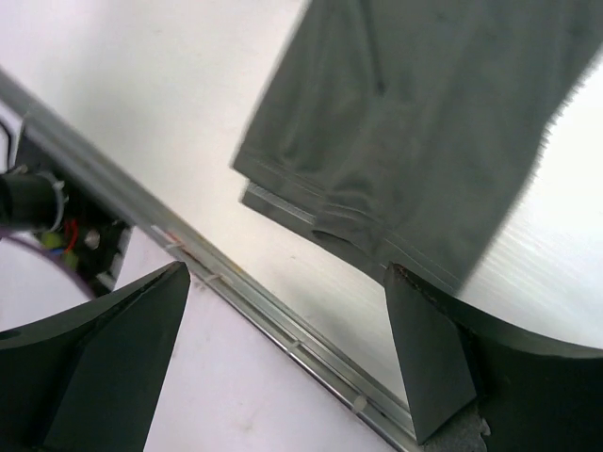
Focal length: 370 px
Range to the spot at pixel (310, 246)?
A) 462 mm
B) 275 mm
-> B
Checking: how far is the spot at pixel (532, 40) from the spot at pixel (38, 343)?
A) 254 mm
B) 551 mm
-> A
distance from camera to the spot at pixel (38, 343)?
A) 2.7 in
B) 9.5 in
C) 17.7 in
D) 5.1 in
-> A
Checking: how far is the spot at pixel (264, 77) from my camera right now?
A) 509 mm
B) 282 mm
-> B
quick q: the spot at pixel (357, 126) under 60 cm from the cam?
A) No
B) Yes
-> B
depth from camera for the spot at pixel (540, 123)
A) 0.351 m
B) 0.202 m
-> B
